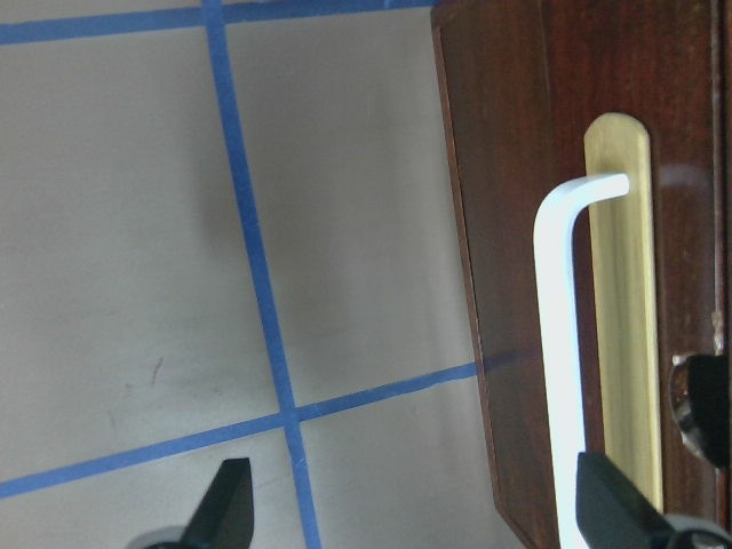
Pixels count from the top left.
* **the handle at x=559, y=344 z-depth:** 19.1 cm
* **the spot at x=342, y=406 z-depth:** 34.9 cm
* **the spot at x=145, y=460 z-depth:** 32.2 cm
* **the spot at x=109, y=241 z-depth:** 29.5 cm
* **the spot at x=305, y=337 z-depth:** 33.4 cm
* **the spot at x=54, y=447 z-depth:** 30.7 cm
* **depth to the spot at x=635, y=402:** 20.1 cm
